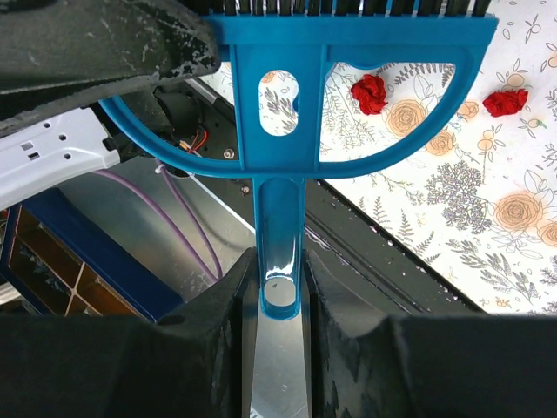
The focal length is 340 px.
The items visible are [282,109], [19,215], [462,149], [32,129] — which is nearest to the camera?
[32,129]

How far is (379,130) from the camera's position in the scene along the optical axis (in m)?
0.374

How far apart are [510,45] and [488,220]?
0.553 feet

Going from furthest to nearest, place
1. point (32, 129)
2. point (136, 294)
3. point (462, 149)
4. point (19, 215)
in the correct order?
point (19, 215), point (136, 294), point (462, 149), point (32, 129)

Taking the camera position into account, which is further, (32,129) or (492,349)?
(32,129)

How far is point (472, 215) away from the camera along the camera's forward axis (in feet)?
1.195

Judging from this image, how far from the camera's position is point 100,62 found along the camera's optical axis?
3.09 inches

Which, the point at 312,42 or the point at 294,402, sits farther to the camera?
the point at 294,402

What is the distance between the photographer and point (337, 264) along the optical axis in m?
0.456

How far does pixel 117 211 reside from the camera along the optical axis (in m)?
0.620

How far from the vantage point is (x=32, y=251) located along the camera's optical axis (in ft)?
2.176

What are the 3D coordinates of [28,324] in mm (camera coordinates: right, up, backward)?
(-25, -11, -34)

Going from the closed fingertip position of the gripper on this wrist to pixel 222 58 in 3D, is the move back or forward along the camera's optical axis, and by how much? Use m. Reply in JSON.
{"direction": "back", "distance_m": 0.060}

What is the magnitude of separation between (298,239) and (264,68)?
6.4 centimetres

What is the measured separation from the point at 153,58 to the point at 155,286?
1.954 feet

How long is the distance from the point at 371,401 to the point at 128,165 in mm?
598

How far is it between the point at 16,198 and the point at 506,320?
40.3cm

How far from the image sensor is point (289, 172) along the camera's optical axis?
0.109 metres

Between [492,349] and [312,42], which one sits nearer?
[492,349]

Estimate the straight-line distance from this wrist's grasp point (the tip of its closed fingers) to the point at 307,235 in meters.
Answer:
0.310

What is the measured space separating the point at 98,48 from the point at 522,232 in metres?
0.403

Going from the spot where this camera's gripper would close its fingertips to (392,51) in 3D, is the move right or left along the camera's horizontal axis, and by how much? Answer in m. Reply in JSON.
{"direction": "right", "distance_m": 0.030}

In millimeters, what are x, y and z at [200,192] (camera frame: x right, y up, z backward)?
(-123, 31, -518)

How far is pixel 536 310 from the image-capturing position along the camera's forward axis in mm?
370

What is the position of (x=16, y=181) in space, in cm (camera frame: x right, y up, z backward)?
(-24.5, 2.9, -31.0)

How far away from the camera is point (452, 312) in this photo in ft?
1.352

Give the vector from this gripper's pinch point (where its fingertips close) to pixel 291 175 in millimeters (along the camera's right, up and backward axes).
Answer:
(5, 31, 40)
